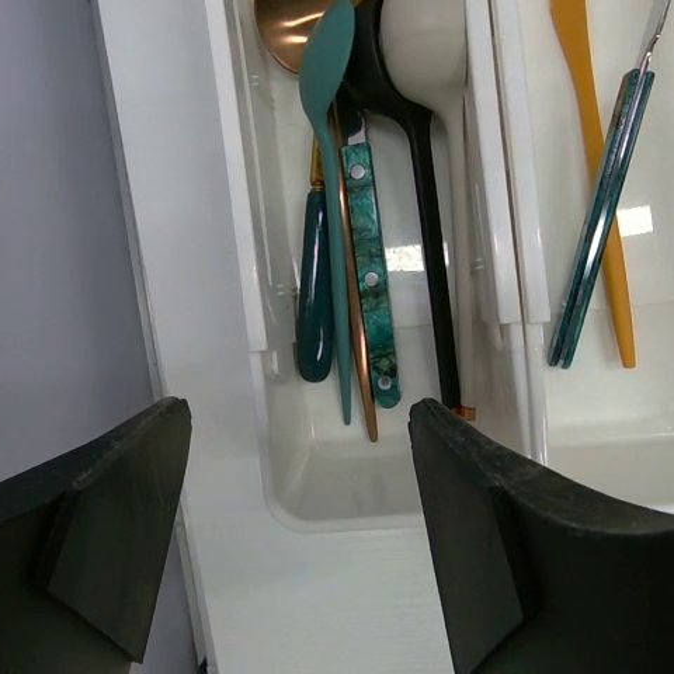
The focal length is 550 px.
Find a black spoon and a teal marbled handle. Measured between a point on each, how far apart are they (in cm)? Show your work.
Black spoon: pixel (433, 253), depth ≈ 22.9 cm
Teal marbled handle: pixel (369, 267), depth ≈ 23.9 cm
Offset in the image plane ≈ 2.6 cm
Depth offset = 23.9 - 22.9 = 1.0 cm
Straight-line distance = √(offset in the image plane² + depth offset²) = √(2.6² + 1.0²) = 2.8 cm
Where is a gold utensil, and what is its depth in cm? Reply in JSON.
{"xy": [593, 163], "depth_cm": 22.7}
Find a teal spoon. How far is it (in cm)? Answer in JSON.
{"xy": [325, 84], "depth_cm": 21.1}
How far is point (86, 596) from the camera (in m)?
0.086
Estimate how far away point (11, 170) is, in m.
0.230
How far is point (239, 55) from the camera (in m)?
0.207
